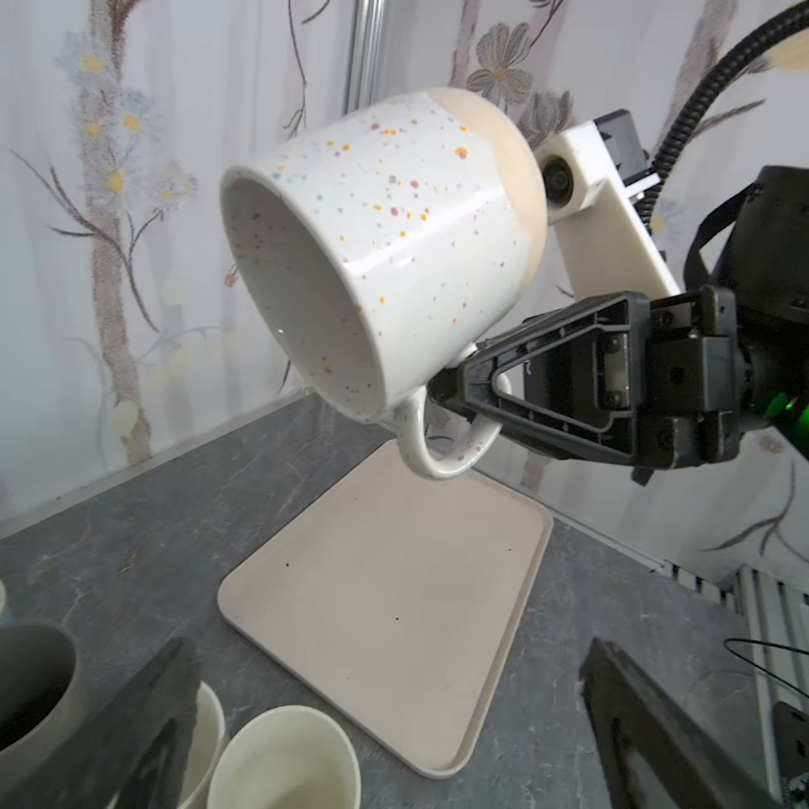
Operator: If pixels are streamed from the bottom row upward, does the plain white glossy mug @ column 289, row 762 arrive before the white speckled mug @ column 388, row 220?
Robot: yes
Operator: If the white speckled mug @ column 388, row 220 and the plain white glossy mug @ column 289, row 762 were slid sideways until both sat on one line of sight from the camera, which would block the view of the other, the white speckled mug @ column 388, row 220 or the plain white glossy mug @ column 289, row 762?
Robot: the white speckled mug
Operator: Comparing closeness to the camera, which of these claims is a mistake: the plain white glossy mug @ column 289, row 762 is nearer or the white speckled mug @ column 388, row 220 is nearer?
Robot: the plain white glossy mug is nearer
